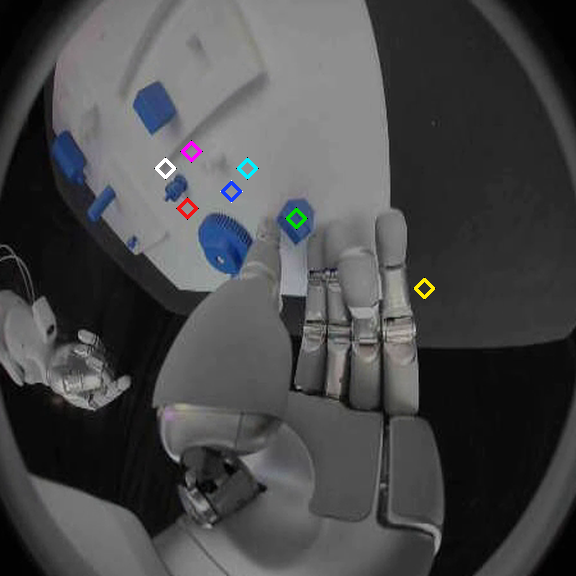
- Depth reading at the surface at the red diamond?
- 15.2 cm
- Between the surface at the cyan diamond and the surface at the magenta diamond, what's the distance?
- 4.8 cm
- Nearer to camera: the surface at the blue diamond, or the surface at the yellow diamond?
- the surface at the blue diamond
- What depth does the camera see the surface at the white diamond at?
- 11.8 cm
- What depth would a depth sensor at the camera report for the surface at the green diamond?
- 11.7 cm
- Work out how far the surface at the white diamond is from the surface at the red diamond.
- 4.0 cm
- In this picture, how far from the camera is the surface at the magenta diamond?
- 10.7 cm
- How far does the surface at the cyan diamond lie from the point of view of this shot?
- 11.1 cm
